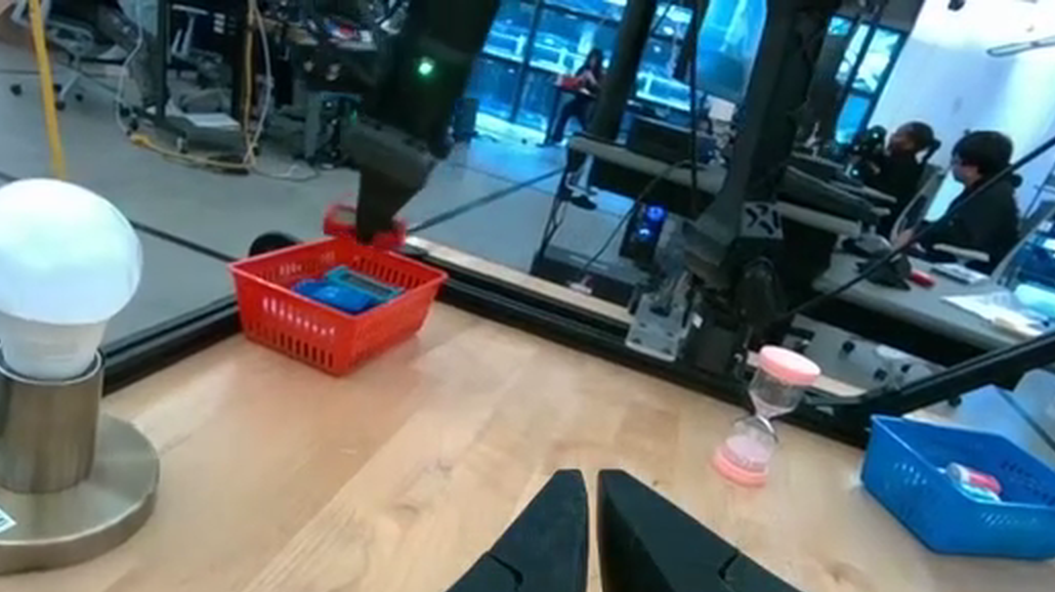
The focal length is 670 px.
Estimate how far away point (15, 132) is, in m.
3.463
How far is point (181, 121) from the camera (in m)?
3.604
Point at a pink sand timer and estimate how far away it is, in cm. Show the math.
Position in the image: (787, 369)
Opposite edges: (731, 479), (794, 353)
Apparent span = sqrt((794 - 731)^2 + (479 - 353)^2) = 141 px
Physical span: about 10.5 cm
Distance from the camera = focal length * physical span / apparent span = 670 * 10.5 / 141 = 49.9 cm
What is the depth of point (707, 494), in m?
0.477
